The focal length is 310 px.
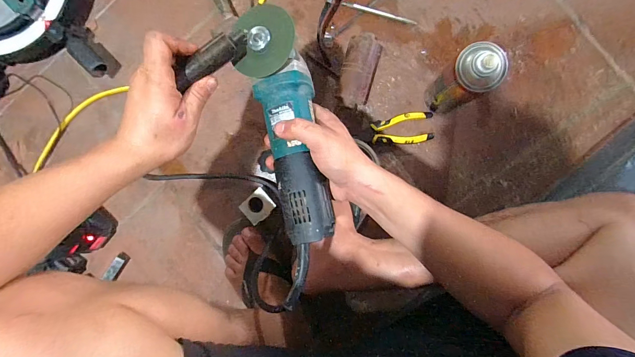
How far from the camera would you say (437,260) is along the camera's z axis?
36.7cm

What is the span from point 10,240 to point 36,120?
61.7 cm

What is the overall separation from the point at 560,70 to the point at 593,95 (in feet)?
0.243

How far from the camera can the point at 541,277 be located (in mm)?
332

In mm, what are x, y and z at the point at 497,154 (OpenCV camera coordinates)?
(342, -46, 596)

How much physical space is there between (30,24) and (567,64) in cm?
102.4

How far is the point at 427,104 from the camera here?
59.3cm

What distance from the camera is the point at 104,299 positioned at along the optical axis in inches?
10.79

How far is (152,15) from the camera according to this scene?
2.174ft

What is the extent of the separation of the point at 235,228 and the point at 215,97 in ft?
0.889

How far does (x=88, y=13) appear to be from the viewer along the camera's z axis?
2.196 feet

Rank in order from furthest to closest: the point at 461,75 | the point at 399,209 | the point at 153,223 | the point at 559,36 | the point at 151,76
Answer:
the point at 153,223 → the point at 559,36 → the point at 461,75 → the point at 399,209 → the point at 151,76

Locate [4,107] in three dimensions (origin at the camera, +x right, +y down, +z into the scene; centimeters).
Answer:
(-71.1, -16.2, 71.2)

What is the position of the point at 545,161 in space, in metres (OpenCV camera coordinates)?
(0.422, -0.031, 0.579)

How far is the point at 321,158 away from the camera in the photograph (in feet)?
1.186

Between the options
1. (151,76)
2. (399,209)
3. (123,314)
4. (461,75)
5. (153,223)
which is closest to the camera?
(123,314)

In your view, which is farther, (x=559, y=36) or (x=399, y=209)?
(x=559, y=36)

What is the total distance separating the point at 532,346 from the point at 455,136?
394 millimetres

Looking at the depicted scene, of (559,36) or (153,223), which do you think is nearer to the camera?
(559,36)

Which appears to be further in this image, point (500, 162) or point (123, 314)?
point (500, 162)

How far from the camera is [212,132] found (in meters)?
0.654

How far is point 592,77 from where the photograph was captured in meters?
0.559

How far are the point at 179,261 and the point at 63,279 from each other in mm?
426
